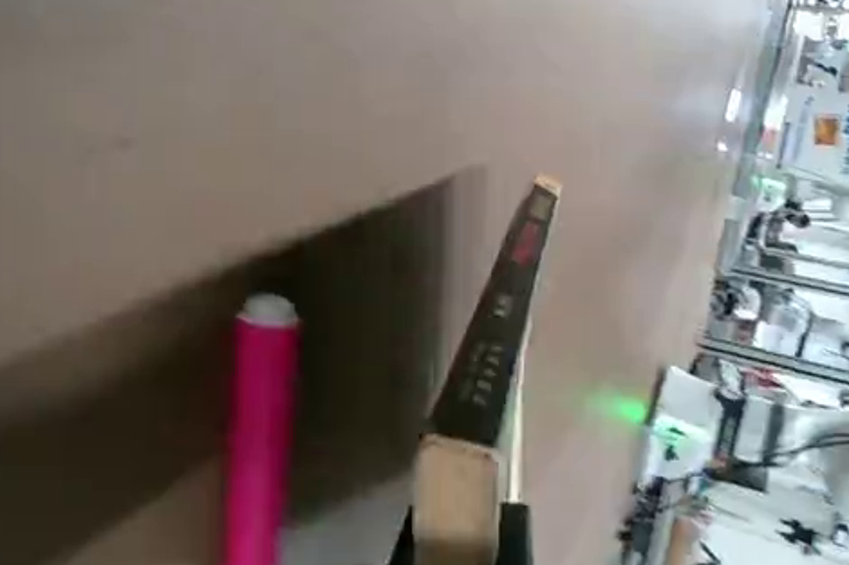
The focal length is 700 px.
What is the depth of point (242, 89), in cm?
17.6
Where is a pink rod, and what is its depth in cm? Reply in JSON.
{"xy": [262, 450], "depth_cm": 20.2}
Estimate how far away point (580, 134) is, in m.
0.45
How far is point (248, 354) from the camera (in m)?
0.19
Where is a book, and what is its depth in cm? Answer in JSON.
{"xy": [479, 392], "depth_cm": 12.2}
